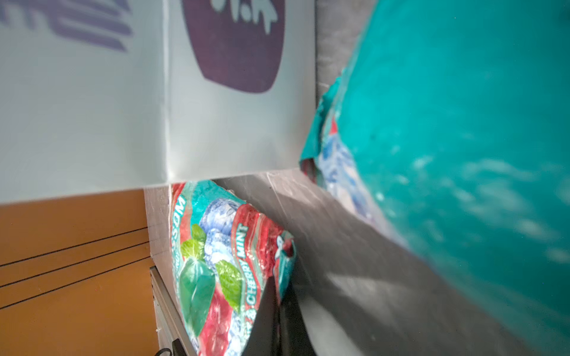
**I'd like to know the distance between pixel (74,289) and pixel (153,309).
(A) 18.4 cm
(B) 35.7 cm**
A

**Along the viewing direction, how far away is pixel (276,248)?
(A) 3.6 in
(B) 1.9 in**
A

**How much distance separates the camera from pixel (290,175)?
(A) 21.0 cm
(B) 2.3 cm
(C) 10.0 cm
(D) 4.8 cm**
C

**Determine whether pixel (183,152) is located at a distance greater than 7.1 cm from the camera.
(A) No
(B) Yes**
A

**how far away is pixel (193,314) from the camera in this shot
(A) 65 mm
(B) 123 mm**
B

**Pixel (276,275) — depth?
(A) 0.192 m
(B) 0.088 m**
B

